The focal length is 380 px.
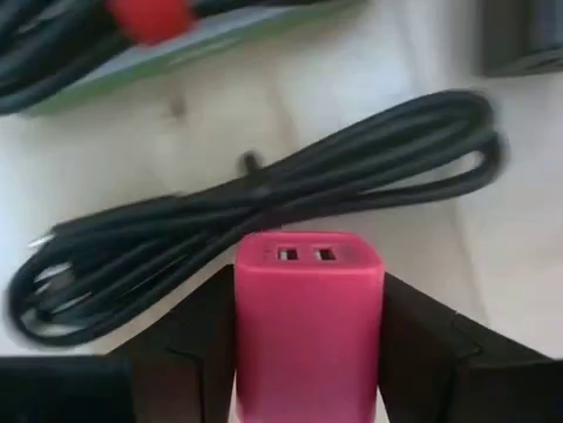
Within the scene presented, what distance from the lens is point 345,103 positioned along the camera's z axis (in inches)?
4.74

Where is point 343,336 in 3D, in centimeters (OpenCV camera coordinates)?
(1.3, 2.6, 8.0)

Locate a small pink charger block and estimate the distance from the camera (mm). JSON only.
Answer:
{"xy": [306, 308], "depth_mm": 79}

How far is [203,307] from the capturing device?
7.6 centimetres

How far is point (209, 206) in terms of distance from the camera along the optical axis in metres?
0.110

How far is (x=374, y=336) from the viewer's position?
82mm

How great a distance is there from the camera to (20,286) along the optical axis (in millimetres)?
112

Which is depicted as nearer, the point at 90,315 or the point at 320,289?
the point at 320,289

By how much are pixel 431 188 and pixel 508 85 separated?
43 mm

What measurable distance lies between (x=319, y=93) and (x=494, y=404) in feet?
0.307

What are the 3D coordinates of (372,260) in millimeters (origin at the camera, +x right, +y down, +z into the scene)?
(20, 11, 84)

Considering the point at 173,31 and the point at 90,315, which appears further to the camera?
the point at 90,315

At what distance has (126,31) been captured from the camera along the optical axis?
83mm

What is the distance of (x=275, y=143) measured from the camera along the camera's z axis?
0.395 feet

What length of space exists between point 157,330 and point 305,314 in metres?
0.030

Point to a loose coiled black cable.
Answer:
(252, 217)

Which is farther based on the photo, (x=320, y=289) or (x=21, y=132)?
(x=21, y=132)

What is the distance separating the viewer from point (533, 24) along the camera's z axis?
0.100m

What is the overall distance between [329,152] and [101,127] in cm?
7.1
